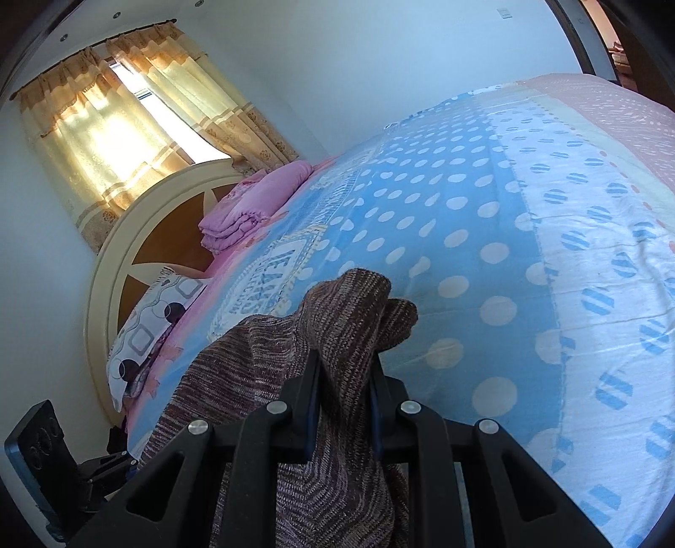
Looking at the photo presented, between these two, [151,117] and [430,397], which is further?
[151,117]

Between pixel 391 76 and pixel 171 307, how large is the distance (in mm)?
2088

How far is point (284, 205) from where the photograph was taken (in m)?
1.027

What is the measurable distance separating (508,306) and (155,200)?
1.409 meters

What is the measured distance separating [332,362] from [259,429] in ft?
0.142

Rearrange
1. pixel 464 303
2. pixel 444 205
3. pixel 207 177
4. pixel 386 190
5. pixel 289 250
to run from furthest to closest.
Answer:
pixel 207 177
pixel 289 250
pixel 386 190
pixel 444 205
pixel 464 303

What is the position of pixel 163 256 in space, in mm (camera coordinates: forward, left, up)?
(1033, 858, 162)

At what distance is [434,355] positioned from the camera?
19.0 cm

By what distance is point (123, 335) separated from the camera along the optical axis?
25.04 inches

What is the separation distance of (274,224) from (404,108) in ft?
5.266

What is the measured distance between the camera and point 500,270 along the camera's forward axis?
201 millimetres

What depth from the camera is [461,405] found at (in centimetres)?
14.6

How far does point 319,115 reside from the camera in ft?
6.338

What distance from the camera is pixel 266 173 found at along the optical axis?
4.671 ft

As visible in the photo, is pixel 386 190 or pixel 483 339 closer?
pixel 483 339

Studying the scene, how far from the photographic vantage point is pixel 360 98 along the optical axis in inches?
66.45

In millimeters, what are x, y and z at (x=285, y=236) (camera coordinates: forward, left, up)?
(657, 142, 140)
